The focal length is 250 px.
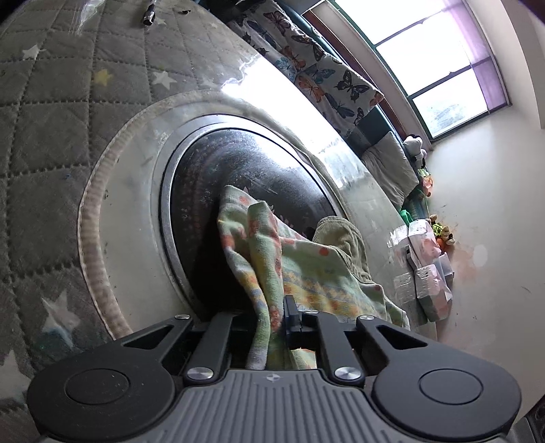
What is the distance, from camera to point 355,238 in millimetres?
284

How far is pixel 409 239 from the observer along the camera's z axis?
0.633 meters

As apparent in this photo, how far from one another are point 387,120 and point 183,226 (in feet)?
7.030

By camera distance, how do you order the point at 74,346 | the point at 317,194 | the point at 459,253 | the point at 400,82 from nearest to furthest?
1. the point at 74,346
2. the point at 317,194
3. the point at 459,253
4. the point at 400,82

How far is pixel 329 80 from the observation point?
1.479 metres

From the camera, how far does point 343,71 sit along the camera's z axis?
1.437 metres

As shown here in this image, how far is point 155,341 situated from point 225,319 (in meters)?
0.031

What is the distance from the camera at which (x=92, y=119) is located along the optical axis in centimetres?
12.0

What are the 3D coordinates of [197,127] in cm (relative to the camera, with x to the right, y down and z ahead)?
(-6.6, -9.4, 19.4)

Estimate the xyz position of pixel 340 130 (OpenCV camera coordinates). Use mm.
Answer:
(482, -804, 1704)

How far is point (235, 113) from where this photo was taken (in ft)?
0.794

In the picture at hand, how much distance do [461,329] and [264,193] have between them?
195.1cm

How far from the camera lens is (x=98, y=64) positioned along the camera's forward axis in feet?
0.424

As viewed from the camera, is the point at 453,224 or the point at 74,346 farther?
the point at 453,224

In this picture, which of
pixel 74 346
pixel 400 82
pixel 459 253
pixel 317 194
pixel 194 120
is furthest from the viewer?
pixel 400 82

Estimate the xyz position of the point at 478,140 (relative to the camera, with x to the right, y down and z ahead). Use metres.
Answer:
(2.277, -1.101, 1.993)

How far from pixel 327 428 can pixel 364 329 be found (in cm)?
5.0

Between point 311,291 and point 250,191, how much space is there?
3.86 inches

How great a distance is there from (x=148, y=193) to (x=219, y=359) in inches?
4.55

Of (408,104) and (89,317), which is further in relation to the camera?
(408,104)

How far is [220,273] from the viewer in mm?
161

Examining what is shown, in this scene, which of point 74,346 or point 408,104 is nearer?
point 74,346

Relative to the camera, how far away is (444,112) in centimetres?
222.1
